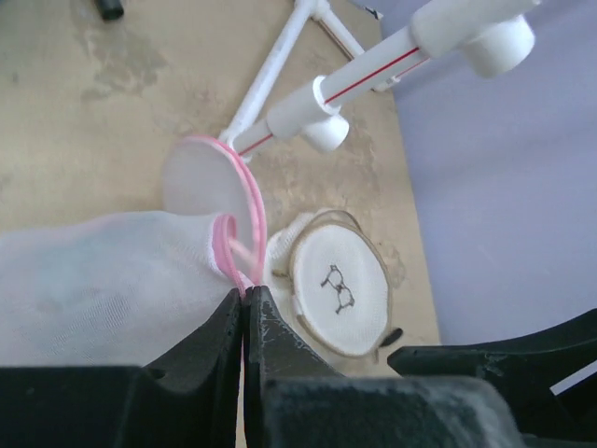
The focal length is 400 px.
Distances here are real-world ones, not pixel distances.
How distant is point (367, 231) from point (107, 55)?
423 mm

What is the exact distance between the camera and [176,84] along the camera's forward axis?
442 mm

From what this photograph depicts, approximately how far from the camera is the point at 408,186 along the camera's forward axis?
29.54 inches

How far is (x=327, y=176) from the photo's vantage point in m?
0.592

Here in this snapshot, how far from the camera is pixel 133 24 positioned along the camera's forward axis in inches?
16.52

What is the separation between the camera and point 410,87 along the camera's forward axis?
814 millimetres

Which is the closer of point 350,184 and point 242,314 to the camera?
point 242,314

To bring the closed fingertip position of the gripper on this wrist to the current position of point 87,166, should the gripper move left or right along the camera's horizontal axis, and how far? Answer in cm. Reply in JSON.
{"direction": "left", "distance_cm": 17.4}

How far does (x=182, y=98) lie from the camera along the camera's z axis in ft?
1.449

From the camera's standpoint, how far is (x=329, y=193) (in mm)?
584

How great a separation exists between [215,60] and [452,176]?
18.53 inches

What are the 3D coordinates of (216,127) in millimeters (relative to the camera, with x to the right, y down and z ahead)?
(-96, -113, 467)

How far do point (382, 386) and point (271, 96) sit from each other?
550mm

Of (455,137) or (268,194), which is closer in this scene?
(268,194)

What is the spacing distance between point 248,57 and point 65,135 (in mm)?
276

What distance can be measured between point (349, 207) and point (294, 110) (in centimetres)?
29.2

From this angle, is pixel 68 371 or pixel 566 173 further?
pixel 566 173

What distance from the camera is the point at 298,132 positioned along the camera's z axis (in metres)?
0.352

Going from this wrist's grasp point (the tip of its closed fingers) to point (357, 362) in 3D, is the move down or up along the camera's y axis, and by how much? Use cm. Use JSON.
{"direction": "down", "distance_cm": 15.7}

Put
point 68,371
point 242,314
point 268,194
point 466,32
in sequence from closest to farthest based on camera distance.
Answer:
point 68,371
point 242,314
point 466,32
point 268,194

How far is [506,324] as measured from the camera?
0.665 m

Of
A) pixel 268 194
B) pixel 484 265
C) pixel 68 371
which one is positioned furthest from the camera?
pixel 484 265

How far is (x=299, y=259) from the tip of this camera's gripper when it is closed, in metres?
0.312

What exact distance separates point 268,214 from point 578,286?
1.530 ft

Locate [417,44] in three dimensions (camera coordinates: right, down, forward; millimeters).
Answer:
(76, -115, 262)

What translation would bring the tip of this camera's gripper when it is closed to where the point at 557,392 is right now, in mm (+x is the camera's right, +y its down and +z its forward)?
(160, 67, 81)

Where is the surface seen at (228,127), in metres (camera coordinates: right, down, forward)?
(-0.085, -0.116, 0.477)
